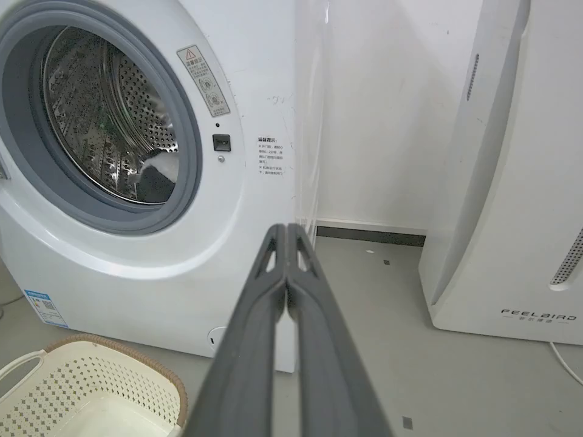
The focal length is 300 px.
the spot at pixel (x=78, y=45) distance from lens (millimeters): 488
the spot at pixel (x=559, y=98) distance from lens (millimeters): 404
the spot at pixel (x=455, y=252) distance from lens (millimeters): 617
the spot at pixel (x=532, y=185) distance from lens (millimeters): 471
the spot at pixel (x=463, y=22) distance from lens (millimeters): 667
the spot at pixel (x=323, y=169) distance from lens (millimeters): 913
